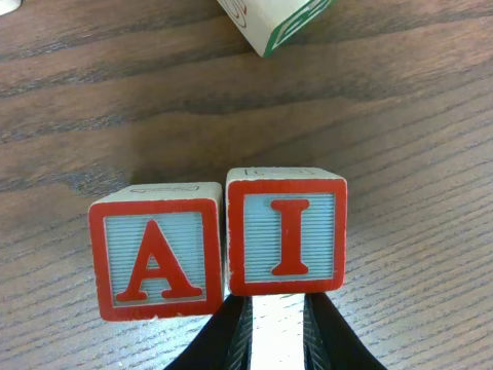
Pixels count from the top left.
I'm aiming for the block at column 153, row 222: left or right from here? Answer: left
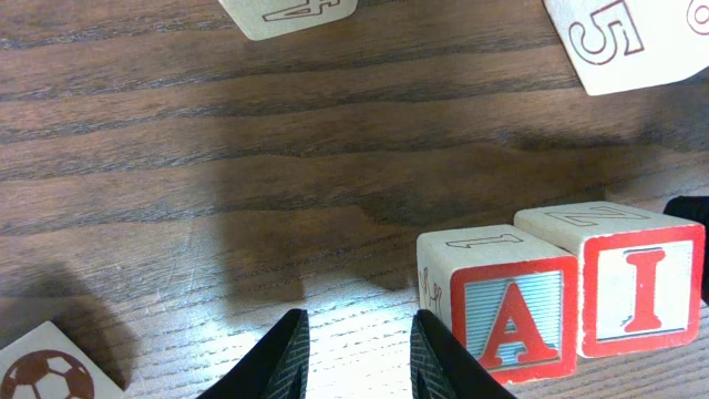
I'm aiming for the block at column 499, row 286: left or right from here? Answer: right
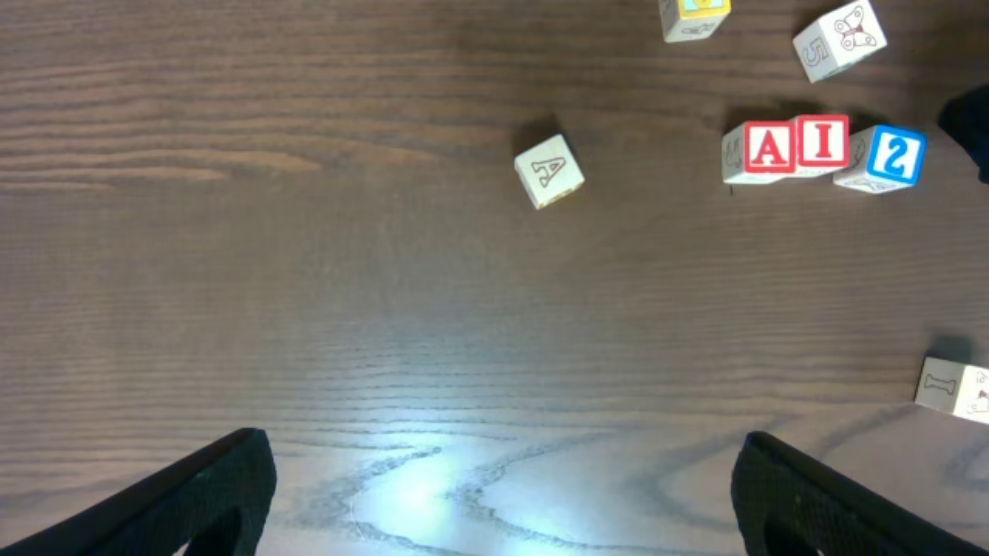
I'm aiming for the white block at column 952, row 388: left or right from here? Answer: right
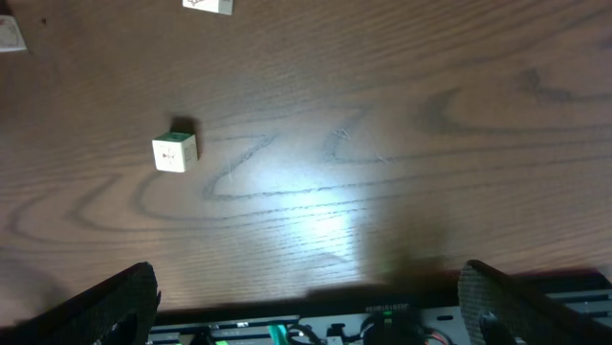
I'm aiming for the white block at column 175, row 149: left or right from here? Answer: left
